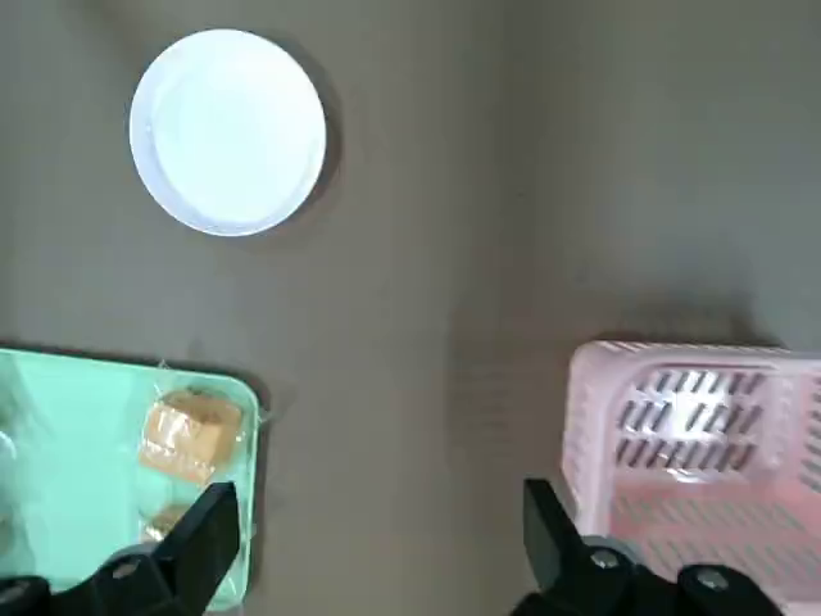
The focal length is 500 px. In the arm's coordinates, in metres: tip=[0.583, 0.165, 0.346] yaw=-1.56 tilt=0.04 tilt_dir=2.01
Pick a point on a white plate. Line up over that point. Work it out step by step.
White plate: pixel (226, 127)
Spot straight below the gripper: (415, 319)
Offset right in the image ≈ -0.178 m
Offset up in the image ≈ 0.188 m
Image right, in the arm's axes = (cos(yaw), sin(yaw)) = (cos(-1.56), sin(-1.56)) = (0.011, -1.000)
Image up, in the arm's axes = (-sin(yaw), cos(yaw)) = (1.000, 0.011)
Move = offset right × image right + offset up × image up = -0.178 × (0.011, -1.000) + 0.188 × (1.000, 0.011) = (0.186, 0.180) m
New position = tip + move = (0.583, 0.165) + (0.186, 0.180) = (0.769, 0.345) m
Distance to move = √(0.186² + 0.180²) = 0.259 m
Lined up before moving (within 0.02 m)? 0.259 ≥ 0.02, so no
